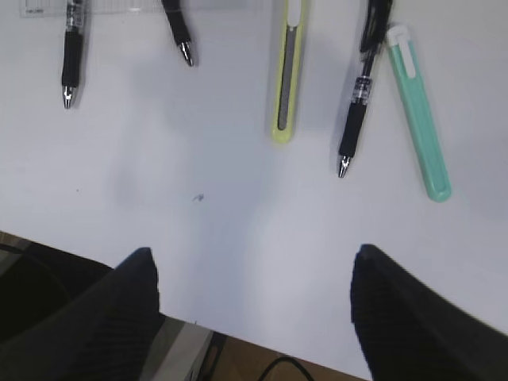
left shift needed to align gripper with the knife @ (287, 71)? No.
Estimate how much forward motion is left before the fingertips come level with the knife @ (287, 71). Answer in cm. 18.2 cm.
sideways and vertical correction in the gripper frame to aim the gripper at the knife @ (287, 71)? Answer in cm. Right 2.9 cm; up 2.6 cm.
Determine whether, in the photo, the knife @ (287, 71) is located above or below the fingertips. Above.
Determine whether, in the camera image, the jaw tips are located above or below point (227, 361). Above.
